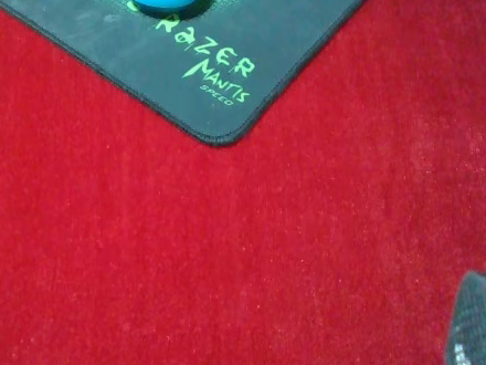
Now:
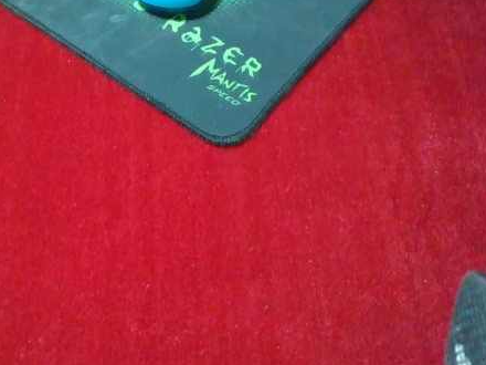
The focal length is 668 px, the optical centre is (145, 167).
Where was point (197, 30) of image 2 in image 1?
[190, 30]
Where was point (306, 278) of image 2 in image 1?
[298, 277]
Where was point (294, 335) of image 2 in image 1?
[286, 335]
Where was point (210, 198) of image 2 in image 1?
[203, 198]
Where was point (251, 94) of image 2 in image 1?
[244, 94]
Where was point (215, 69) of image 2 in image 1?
[209, 69]
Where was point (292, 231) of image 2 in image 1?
[284, 231]
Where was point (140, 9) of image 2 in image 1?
[134, 9]
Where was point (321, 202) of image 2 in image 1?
[314, 202]
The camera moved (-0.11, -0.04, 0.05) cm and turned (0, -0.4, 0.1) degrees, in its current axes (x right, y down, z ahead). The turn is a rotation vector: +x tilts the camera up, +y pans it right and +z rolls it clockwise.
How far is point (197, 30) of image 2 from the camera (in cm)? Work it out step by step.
Match in image 1: (190, 30)
Lens distortion: small
With the camera's turn undone = (190, 30) rotated by (0, 0.4, -0.1) degrees = (194, 30)
Disparity in x = 194 − 197 = -3 px, too small to triangulate
Depth ≈ 43.8 cm
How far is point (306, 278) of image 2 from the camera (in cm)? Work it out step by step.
Match in image 1: (298, 277)
Lens distortion: small
With the camera's turn undone = (298, 277) rotated by (0, 0.4, -0.1) degrees = (303, 277)
Disparity in x = 303 − 306 = -3 px, too small to triangulate
Depth ≈ 35.6 cm
